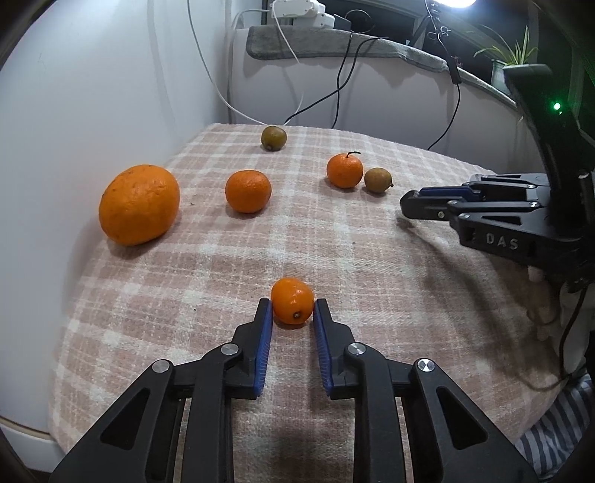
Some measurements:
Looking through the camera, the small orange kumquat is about 11 cm away.
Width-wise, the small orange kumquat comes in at 2 cm.
